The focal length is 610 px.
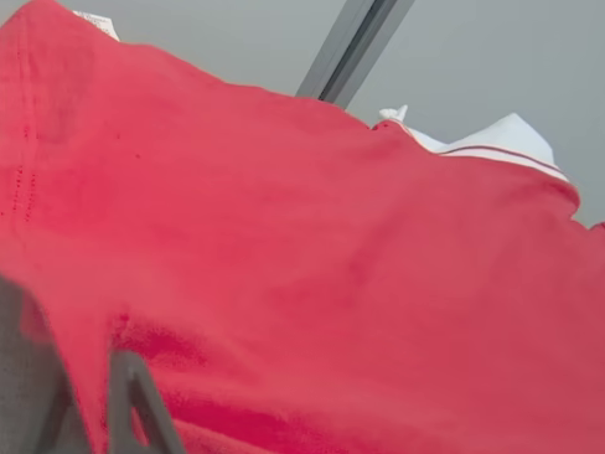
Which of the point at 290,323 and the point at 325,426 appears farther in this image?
the point at 290,323

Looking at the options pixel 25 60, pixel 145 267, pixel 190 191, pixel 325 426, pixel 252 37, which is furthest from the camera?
pixel 252 37

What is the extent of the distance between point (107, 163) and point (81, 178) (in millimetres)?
20

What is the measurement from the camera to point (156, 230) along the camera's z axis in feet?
0.712

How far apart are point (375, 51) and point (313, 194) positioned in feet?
1.727

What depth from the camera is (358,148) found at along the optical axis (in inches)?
14.93

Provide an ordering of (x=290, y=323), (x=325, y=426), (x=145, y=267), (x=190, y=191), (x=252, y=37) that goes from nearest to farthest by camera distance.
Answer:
1. (x=325, y=426)
2. (x=145, y=267)
3. (x=290, y=323)
4. (x=190, y=191)
5. (x=252, y=37)

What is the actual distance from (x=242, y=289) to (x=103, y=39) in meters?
0.171

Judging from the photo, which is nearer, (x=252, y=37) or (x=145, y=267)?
(x=145, y=267)

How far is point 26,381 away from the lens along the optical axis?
0.148 metres

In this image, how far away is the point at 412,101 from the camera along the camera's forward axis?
832mm

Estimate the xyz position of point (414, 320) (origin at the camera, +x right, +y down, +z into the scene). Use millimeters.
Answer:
(42, 37, 253)

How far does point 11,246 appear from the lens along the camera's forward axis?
0.540 ft

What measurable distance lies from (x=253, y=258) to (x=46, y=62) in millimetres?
146

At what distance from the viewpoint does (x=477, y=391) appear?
234 millimetres

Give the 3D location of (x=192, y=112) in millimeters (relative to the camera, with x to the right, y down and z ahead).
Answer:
(-54, -57, 311)

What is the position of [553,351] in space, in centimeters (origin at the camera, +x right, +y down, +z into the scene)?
(10.0, 5.2, 28.2)

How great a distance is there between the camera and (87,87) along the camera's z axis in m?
0.271

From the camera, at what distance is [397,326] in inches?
9.56

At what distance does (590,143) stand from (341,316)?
0.779 meters

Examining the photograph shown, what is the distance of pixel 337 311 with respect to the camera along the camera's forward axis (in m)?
0.232

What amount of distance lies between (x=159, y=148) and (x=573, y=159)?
0.770 meters

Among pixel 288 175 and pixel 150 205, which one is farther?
pixel 288 175
